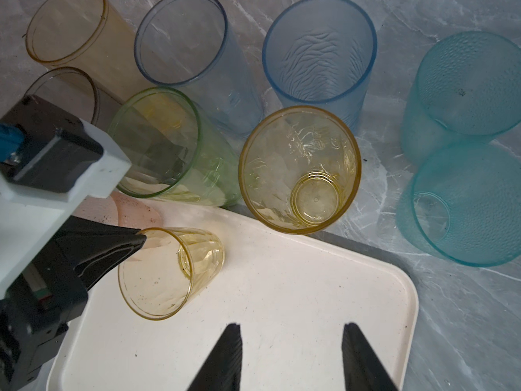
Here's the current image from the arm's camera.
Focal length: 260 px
Input: How far ahead, along the approach direction, is the tray at x=293, y=286 from the gripper fingers?
Output: 15.5 cm
